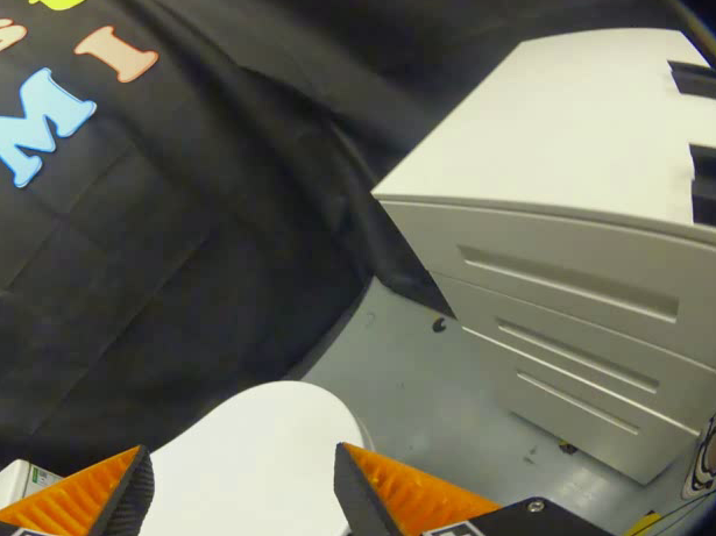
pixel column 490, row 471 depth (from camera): 64.9cm.
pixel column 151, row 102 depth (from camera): 95.2cm.
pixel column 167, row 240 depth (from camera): 101.2cm.
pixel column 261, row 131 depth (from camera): 112.1cm.
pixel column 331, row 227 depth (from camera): 133.3cm.
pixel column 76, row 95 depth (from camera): 82.8cm.
